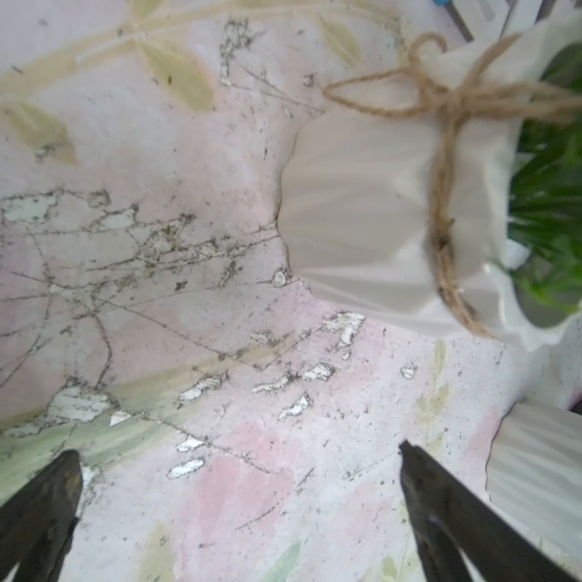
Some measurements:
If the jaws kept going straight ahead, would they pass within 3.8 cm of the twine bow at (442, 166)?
no
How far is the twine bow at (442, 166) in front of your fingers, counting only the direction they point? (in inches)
approximately 0.9 in
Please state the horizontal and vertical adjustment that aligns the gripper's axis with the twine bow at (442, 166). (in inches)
right 1.9 in; up 3.0 in
